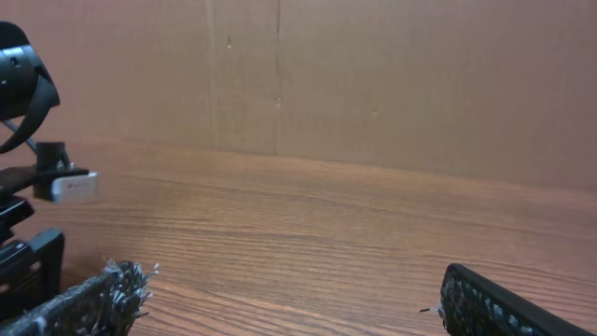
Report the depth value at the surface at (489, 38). 499 mm
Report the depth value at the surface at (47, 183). 267 mm
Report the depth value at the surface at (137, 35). 626 mm
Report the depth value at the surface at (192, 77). 635 mm
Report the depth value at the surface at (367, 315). 299 mm
